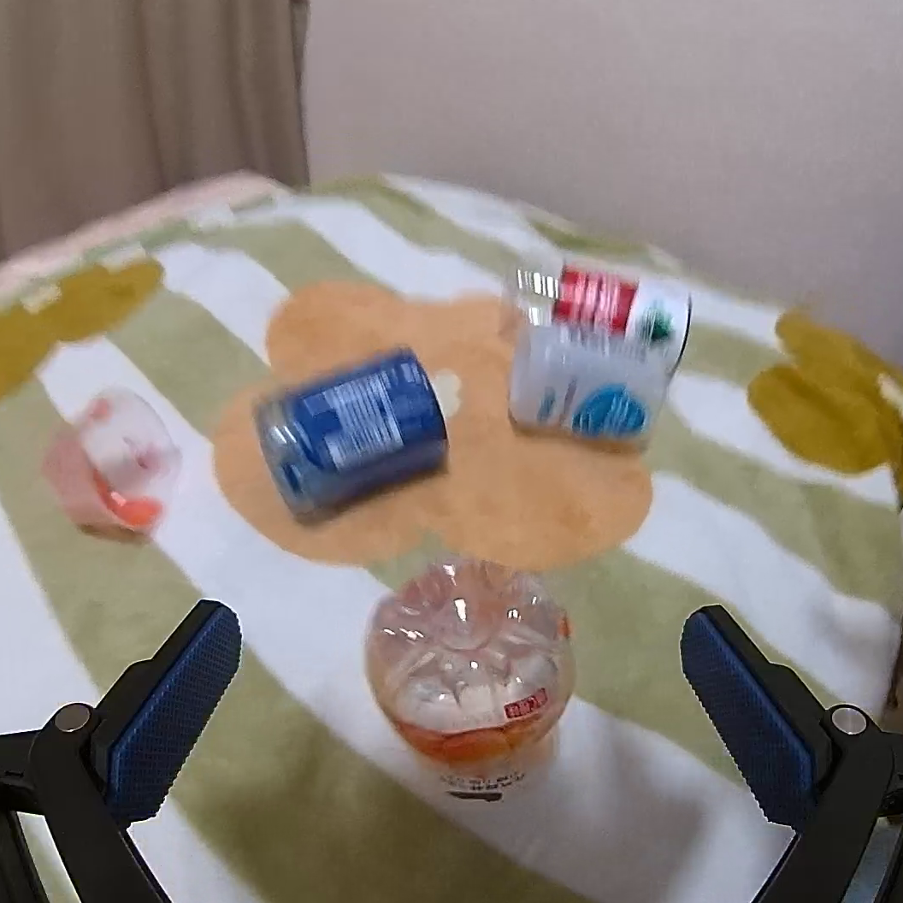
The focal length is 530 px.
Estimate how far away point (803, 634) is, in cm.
22.9
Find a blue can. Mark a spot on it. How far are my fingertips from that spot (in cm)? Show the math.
Where the fingertips would meet: pixel (459, 613), depth ~ 13.1 cm
Blue can: pixel (350, 436), depth ~ 24.4 cm
Ahead = object depth - fingertip depth = 24.4 - 13.1 = 11.3 cm
Right of the fingertips ~ -5.2 cm
Down from the fingertips ~ -5.3 cm
Distance = sqrt(ahead**2 + right**2 + down**2) = sqrt(11.3**2 + (-5.2)**2 + (-5.3)**2) = 13.5 cm
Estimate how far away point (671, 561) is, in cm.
26.4
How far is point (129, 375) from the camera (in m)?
0.34
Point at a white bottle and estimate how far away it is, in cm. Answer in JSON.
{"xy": [587, 393], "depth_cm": 28.7}
